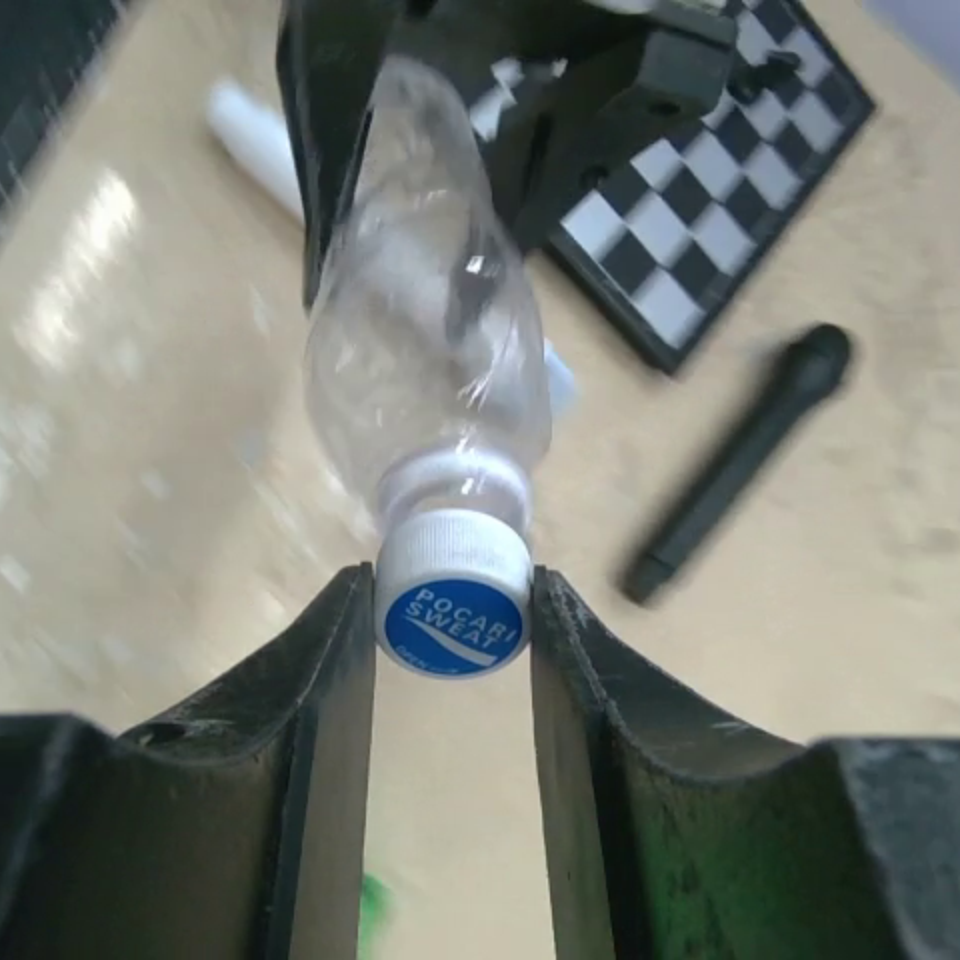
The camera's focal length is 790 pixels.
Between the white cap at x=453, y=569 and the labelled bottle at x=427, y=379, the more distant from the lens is the labelled bottle.
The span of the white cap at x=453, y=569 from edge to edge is 1 inch.
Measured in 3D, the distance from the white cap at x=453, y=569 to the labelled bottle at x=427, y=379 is 2 inches.
